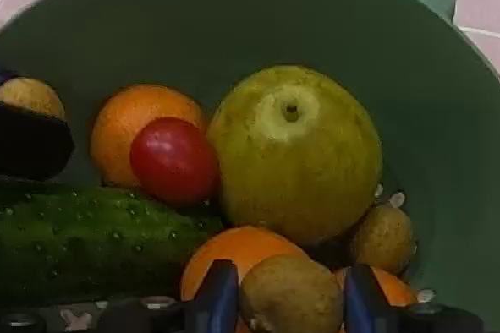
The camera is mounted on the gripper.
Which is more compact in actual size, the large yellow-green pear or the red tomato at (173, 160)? The red tomato
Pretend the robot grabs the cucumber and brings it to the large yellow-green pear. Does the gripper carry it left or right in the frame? Right
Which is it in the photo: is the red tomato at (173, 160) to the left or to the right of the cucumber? Right
